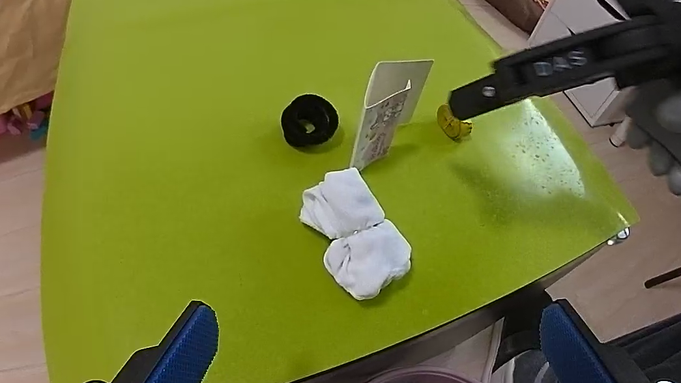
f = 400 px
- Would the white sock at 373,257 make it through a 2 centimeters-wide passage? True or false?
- false
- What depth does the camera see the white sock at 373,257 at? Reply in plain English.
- The z-distance from the camera to the white sock at 373,257 is 0.203 meters.
